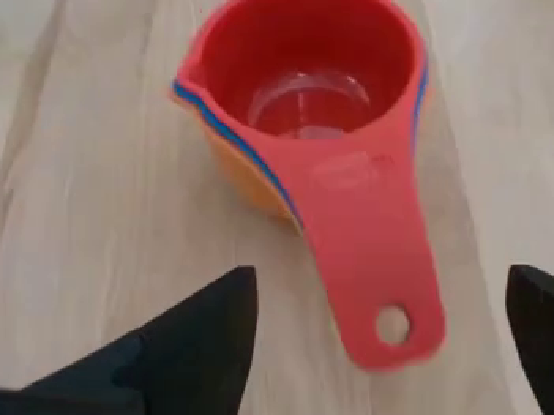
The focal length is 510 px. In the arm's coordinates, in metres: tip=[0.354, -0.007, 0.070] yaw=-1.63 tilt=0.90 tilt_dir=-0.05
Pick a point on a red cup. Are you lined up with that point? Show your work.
Red cup: at (302, 82)
Going straight down, the gripper lands at: (370, 329)
Error right in the picture ≈ -0.023 m
Error up in the picture ≈ 0.109 m
Picture right, in the arm's axes = (cos(yaw), sin(yaw)) = (cos(-1.63), sin(-1.63)) = (-0.059, -0.998)
Picture up, in the arm's axes = (-sin(yaw), cos(yaw)) = (0.998, -0.059)
Move = error right * picture right + error up * picture up = -0.023 * (-0.059, -0.998) + 0.109 * (0.998, -0.059) = (0.110, 0.017) m
Target = tip + move = (0.354, -0.007) + (0.110, 0.017) = (0.464, 0.010) m
Length of the move = sqrt(0.110^2 + 0.017^2) = 0.111 m
Lined up (within 0.02 m)? 0.111 >= 0.02, so no
